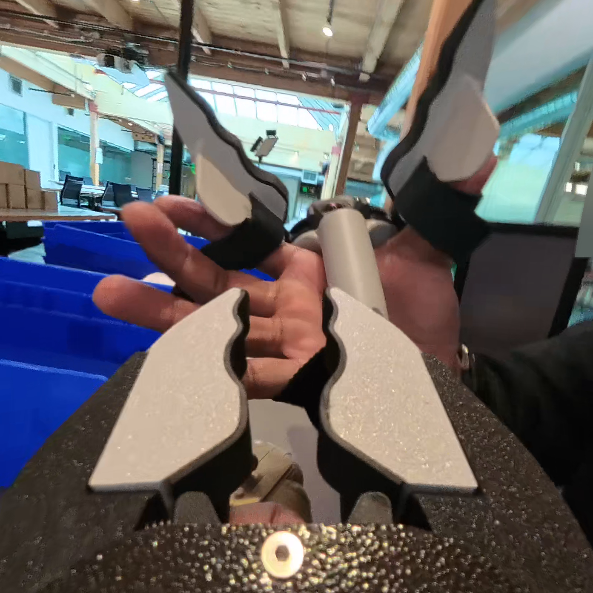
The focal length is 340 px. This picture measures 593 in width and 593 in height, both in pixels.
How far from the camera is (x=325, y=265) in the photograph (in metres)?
0.18

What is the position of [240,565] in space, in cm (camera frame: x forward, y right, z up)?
(4.5, -0.8, -3.8)

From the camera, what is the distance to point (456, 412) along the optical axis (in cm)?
7.5

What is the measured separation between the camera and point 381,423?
0.07 m

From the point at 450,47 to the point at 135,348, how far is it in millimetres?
380

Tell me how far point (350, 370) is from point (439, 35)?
6.159 feet

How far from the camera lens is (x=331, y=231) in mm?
181

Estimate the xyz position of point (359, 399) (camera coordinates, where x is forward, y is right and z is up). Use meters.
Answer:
(0.078, 0.014, -0.024)

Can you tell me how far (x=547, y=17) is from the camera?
3.02 meters

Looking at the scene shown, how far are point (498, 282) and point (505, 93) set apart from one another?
3.57 m

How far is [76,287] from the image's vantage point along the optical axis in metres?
0.38

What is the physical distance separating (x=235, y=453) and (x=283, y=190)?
0.510ft

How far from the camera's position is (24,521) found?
52 millimetres

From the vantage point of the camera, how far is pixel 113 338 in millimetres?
386

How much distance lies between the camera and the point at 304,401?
0.16 m

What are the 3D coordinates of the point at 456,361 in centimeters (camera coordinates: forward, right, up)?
(20.5, 9.5, -4.0)

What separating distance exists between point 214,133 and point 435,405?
156 millimetres
